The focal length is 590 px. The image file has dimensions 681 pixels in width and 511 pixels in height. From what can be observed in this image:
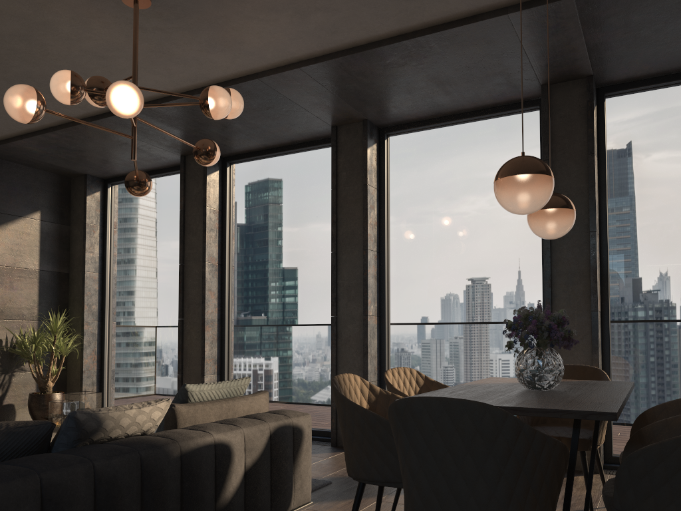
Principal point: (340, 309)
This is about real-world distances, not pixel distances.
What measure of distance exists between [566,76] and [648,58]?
1.83 feet

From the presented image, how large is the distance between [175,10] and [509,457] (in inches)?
135

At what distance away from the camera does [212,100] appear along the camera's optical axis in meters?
3.35

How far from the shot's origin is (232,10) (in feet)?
12.1

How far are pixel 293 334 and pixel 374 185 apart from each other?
1.71 m

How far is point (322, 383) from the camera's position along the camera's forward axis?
5842mm

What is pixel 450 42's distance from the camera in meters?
3.99

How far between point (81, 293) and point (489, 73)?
5.36 metres

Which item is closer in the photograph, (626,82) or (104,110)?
(626,82)

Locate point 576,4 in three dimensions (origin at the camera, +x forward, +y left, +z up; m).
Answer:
(3.53, -1.42, 1.83)

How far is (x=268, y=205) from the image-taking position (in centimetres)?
625

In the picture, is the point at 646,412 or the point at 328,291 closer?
the point at 646,412

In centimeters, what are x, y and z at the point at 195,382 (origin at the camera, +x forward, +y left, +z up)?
(628, 155, -78)

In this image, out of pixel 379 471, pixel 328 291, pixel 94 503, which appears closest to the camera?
pixel 94 503

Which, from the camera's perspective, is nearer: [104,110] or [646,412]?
[646,412]

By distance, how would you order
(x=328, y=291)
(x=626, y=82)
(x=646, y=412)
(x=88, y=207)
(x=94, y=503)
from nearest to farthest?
(x=94, y=503) < (x=646, y=412) < (x=626, y=82) < (x=328, y=291) < (x=88, y=207)

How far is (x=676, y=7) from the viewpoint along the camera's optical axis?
357 centimetres

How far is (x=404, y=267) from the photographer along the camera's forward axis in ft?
18.0

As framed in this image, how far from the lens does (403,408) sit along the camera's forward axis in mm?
1775

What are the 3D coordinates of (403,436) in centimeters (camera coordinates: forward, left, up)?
(179, -19, -39)

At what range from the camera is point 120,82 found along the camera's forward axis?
9.96ft

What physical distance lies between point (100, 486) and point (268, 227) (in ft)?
14.5

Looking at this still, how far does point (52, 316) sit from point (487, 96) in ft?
16.4
